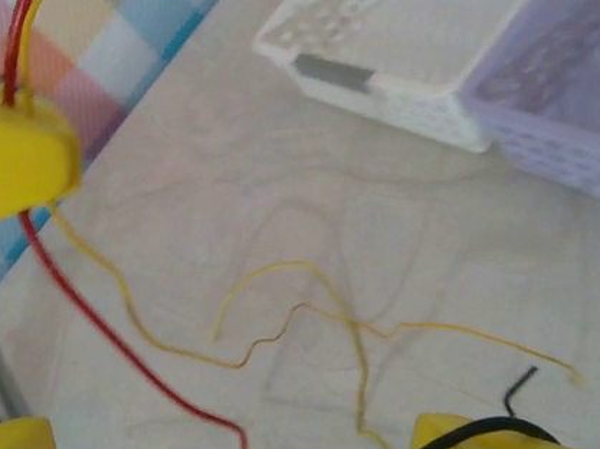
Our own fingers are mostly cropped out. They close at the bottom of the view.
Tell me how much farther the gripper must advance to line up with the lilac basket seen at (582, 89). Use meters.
0.313 meters.

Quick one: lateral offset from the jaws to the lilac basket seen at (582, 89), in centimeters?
23.9 centimeters right.

